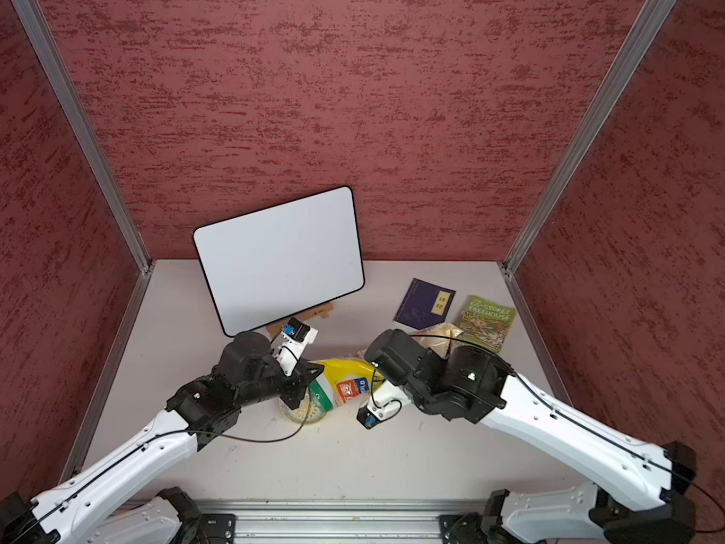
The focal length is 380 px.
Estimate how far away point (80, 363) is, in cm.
93.5
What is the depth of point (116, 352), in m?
1.066
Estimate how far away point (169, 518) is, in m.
0.618
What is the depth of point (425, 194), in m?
1.071
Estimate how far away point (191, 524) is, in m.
0.657
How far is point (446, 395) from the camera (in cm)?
46.0
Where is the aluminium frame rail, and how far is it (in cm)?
(270, 521), 77.9 cm
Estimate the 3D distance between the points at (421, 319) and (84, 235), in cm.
90.8
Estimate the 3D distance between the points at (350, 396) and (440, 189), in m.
0.639
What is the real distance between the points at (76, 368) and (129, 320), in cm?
24.2
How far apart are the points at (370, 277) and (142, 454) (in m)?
0.861
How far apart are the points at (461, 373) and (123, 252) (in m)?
1.051
